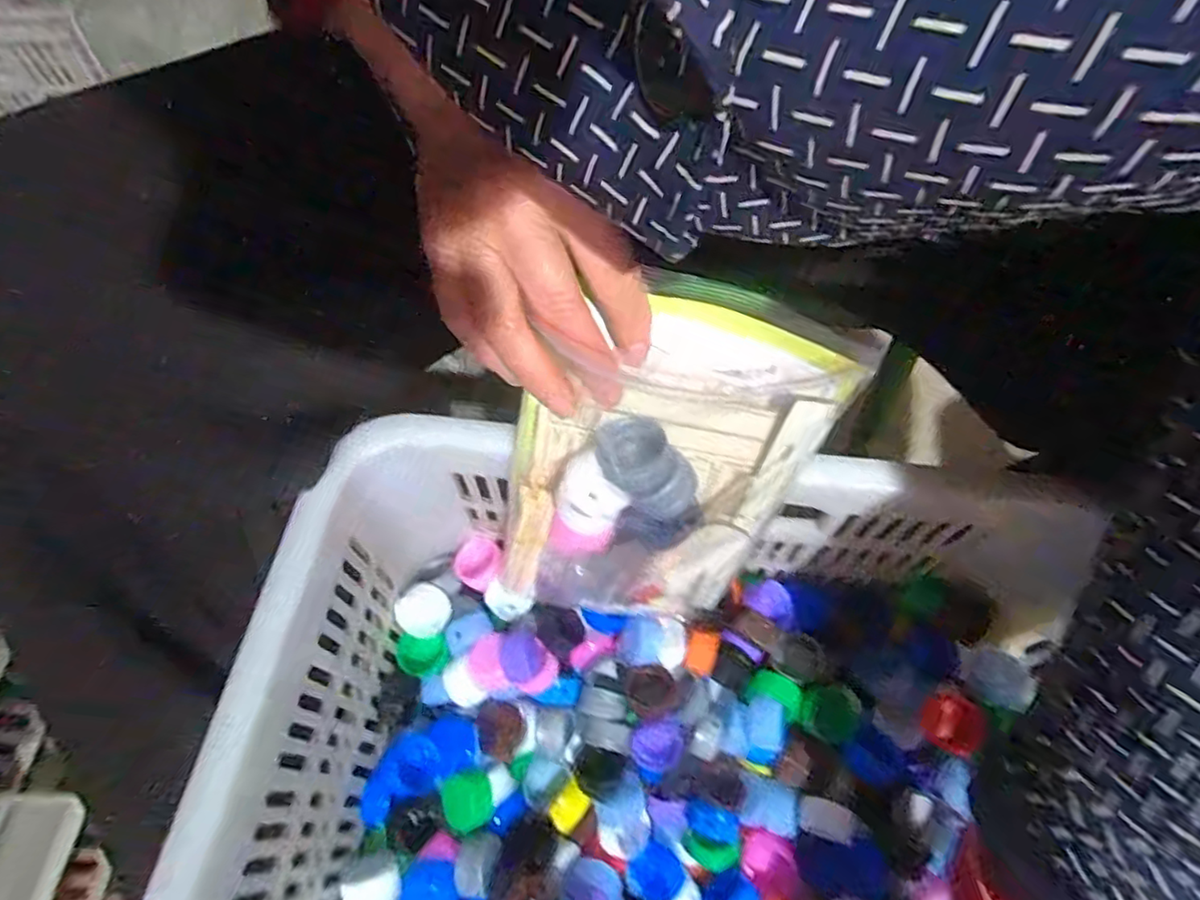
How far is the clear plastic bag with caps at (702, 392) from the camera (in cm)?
31.5
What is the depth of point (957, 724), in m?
0.384
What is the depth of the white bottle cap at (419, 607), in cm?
41.4
